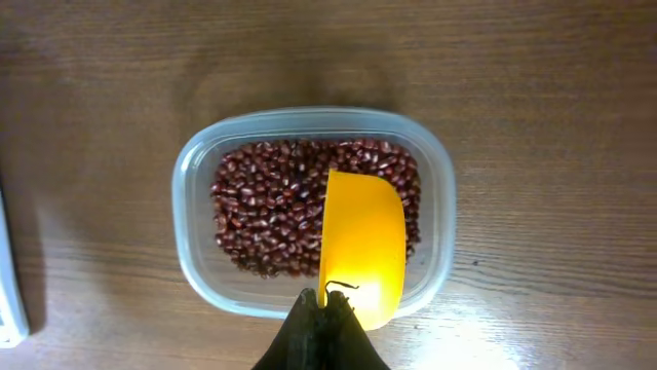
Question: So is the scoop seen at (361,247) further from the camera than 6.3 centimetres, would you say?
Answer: yes

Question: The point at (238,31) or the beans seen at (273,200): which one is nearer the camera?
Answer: the beans seen at (273,200)

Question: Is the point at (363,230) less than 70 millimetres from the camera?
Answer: no

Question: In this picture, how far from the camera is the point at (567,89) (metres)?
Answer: around 0.233 metres

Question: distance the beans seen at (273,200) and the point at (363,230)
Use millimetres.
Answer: around 112 millimetres

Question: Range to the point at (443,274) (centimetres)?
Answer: around 18.4 centimetres

